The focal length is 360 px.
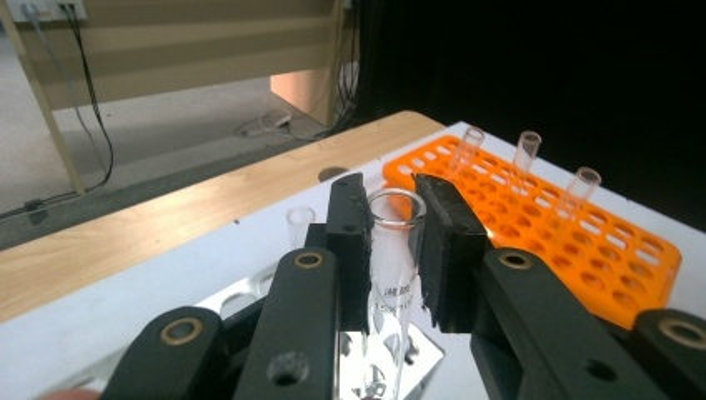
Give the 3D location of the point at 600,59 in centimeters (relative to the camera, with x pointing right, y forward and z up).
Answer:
(62.9, 91.1, 35.8)

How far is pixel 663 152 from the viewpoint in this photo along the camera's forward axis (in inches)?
34.24

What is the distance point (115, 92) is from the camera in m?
1.25

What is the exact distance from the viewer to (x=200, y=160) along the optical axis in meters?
1.62

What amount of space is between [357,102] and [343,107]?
391 millimetres

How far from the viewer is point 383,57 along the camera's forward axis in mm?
1371

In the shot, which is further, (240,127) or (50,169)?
(240,127)

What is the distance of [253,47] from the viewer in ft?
4.91

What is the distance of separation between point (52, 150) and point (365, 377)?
6.557 ft

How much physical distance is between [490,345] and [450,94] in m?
1.33

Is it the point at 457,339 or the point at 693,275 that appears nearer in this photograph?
the point at 457,339

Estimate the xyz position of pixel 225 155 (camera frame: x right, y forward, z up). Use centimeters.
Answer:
(-58.7, 166.7, 20.4)

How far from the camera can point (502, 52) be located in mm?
1110

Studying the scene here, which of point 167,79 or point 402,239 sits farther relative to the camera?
point 167,79

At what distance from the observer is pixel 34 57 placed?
1.06m

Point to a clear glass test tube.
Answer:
(393, 267)

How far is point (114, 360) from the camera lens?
22.8cm

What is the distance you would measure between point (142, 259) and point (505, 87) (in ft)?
3.71
